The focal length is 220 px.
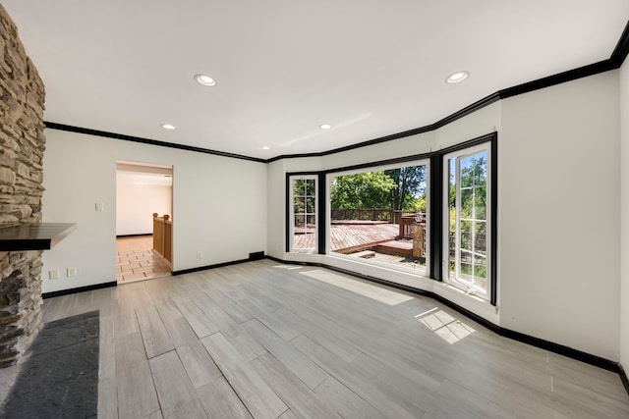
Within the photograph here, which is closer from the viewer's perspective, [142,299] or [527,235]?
[527,235]

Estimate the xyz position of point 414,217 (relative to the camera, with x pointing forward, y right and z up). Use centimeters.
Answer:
(561, 250, -20)

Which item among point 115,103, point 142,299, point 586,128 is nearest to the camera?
point 586,128

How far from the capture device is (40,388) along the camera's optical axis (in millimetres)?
1561

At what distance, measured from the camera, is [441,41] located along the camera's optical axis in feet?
4.96

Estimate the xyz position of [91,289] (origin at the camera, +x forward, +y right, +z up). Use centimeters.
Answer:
(330, -328, -119)

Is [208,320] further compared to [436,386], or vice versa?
[208,320]

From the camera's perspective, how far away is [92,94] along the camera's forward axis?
226 centimetres

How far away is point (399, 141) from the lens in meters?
3.44

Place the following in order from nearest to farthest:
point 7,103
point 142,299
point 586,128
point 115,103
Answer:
point 7,103 → point 586,128 → point 115,103 → point 142,299

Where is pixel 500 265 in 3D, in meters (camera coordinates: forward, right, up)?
(2.20, 1.83, -0.55)

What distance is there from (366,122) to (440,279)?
2335mm

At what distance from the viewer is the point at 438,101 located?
2.36 m

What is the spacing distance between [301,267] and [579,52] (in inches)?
172

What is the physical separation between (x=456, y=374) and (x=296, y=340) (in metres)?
1.31

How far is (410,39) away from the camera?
150 centimetres

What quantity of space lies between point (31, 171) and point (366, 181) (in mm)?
7918

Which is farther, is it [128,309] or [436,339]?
[128,309]

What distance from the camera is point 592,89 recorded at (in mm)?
1788

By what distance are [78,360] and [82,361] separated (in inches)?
1.7

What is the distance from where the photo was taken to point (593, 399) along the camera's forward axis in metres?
1.48

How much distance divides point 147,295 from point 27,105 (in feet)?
8.08

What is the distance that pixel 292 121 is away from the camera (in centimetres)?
294
